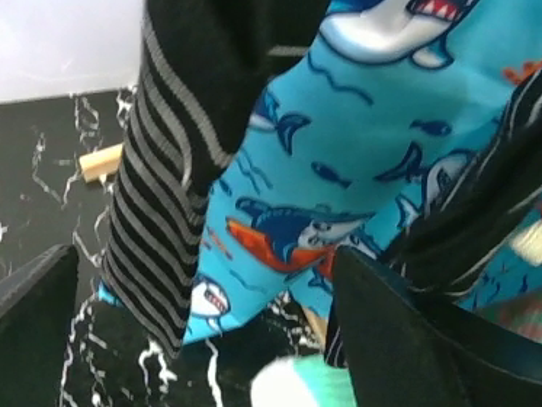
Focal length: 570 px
From where the picture was taken, the surface at 89,220 is about 487 millimeters away.
Seen from the camera, the surface at 77,311 lies at a depth of 456 millimeters.
Comparing the surface at 73,292 and the surface at 535,310, the more distant object is the surface at 73,292.
